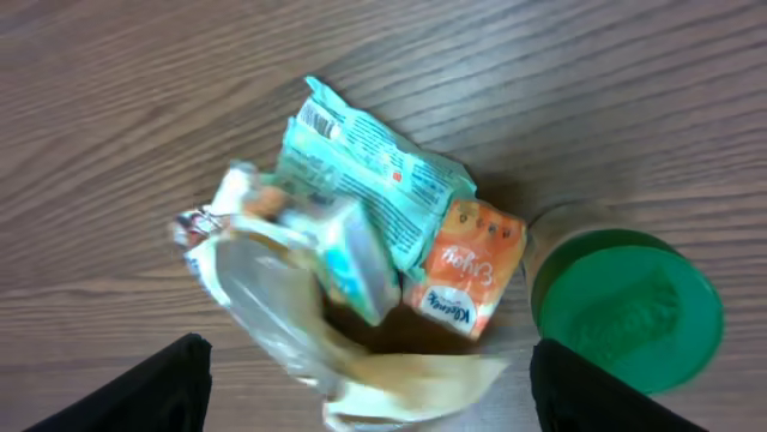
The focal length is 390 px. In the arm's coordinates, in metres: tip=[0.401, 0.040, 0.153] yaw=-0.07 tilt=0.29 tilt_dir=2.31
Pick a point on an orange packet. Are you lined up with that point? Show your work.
Orange packet: at (475, 253)
Where the gripper would land: (429, 227)
Error right in the image ≈ 0.025 m
Error up in the image ≈ -0.014 m
Image right, in the arm's axes = (cos(yaw), sin(yaw)) = (cos(-0.07), sin(-0.07)) = (0.998, -0.070)
Image up, in the arm's axes = (-sin(yaw), cos(yaw)) = (0.070, 0.998)
Move = error right × image right + error up × image up = 0.025 × (0.998, -0.070) + (-0.014) × (0.070, 0.998) = (0.024, -0.016) m
New position = tip + move = (0.401, 0.040) + (0.024, -0.016) = (0.425, 0.024) m
Distance to move = √(0.024² + (-0.016)²) = 0.029 m
Lined up (within 0.02 m)? 0.029 ≥ 0.02, so no
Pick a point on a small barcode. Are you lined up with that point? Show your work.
Small barcode: at (313, 115)
Where the gripper would land: (429, 227)
Error right in the image ≈ -0.072 m
Error up in the image ≈ 0.060 m
Image right, in the arm's axes = (cos(yaw), sin(yaw)) = (cos(-0.07), sin(-0.07)) = (0.998, -0.070)
Image up, in the arm's axes = (-sin(yaw), cos(yaw)) = (0.070, 0.998)
Move = error right × image right + error up × image up = -0.072 × (0.998, -0.070) + 0.060 × (0.070, 0.998) = (-0.068, 0.065) m
New position = tip + move = (0.401, 0.040) + (-0.068, 0.065) = (0.333, 0.105) m
Distance to move = √((-0.068)² + 0.065²) = 0.094 m
Lined up (within 0.02 m)? 0.094 ≥ 0.02, so no
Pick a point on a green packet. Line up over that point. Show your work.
Green packet: at (348, 157)
Where the gripper would land: (429, 227)
Error right in the image ≈ -0.051 m
Error up in the image ≈ 0.036 m
Image right, in the arm's axes = (cos(yaw), sin(yaw)) = (cos(-0.07), sin(-0.07)) = (0.998, -0.070)
Image up, in the arm's axes = (-sin(yaw), cos(yaw)) = (0.070, 0.998)
Move = error right × image right + error up × image up = -0.051 × (0.998, -0.070) + 0.036 × (0.070, 0.998) = (-0.048, 0.039) m
New position = tip + move = (0.401, 0.040) + (-0.048, 0.039) = (0.353, 0.079) m
Distance to move = √((-0.048)² + 0.039²) = 0.062 m
Lined up before the move (within 0.02 m)? 0.062 ≥ 0.02, so no
